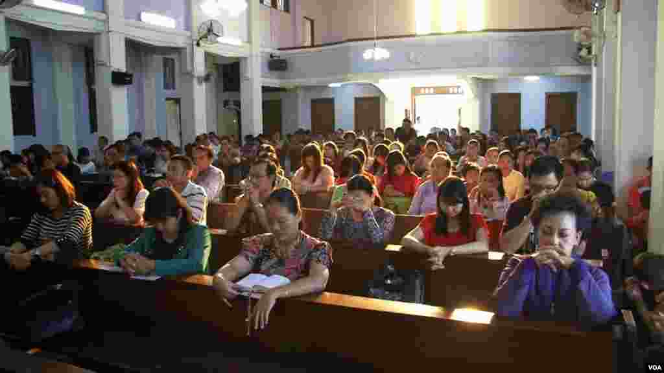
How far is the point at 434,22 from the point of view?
69.6 feet

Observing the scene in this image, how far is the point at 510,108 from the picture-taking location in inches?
730

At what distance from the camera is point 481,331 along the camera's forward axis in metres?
2.51

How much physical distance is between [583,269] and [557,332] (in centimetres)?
30

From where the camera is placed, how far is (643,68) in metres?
6.68

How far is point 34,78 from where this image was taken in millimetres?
12734

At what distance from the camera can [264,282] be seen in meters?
2.97

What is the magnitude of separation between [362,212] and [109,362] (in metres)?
2.07

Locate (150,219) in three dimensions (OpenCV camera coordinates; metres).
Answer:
(-1.06, 0.19, 3.62)

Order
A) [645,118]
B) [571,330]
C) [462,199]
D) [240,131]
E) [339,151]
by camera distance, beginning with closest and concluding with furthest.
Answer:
[571,330], [462,199], [645,118], [339,151], [240,131]

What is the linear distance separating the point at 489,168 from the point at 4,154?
7143 mm

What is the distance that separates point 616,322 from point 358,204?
7.46 feet

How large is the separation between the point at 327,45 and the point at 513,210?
1466 cm

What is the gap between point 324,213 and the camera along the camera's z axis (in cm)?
555

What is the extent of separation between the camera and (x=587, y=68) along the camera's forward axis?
51.0ft

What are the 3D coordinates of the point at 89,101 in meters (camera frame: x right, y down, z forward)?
(-5.51, -1.92, 14.13)

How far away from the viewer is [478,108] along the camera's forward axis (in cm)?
1769

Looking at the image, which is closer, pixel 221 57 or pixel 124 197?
pixel 124 197

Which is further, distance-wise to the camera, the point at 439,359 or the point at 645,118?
the point at 645,118

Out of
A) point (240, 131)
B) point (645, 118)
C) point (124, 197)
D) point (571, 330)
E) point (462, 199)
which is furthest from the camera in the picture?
point (240, 131)

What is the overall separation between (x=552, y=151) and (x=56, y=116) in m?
10.1

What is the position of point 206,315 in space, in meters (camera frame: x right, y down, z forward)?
(-0.64, 0.66, 3.17)

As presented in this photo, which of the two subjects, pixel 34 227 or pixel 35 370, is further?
pixel 34 227
